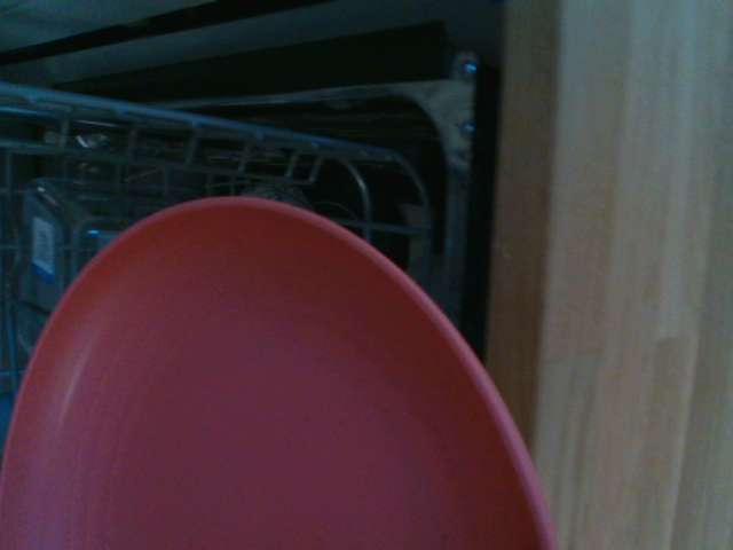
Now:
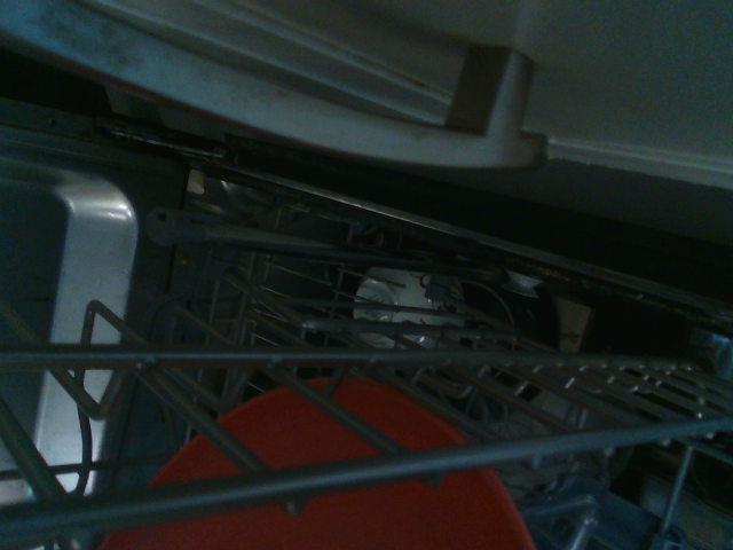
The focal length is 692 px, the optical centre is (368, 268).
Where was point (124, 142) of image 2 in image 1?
out of view
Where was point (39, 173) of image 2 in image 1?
out of view
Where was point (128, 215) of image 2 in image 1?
out of view
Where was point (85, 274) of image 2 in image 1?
out of view
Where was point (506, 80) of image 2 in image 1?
out of view
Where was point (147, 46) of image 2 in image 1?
out of view
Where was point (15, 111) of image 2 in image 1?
out of view
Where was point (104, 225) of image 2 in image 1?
out of view
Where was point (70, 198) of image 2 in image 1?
out of view
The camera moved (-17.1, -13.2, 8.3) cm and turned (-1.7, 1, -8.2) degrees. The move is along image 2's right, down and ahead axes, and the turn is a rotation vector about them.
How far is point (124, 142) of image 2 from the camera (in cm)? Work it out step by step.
Same point in image 1: out of view, so can't triangulate
Depth ≈ 61.9 cm
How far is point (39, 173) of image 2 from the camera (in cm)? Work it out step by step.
Same point in image 1: out of view, so can't triangulate
Depth ≈ 56.2 cm
